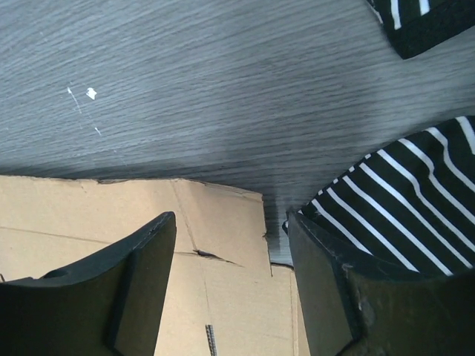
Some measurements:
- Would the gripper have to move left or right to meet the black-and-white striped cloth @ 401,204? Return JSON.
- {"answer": "right"}
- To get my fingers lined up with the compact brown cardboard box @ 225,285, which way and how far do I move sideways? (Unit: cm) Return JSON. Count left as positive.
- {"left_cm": 0.3}
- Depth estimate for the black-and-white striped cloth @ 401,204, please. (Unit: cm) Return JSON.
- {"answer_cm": 13.0}
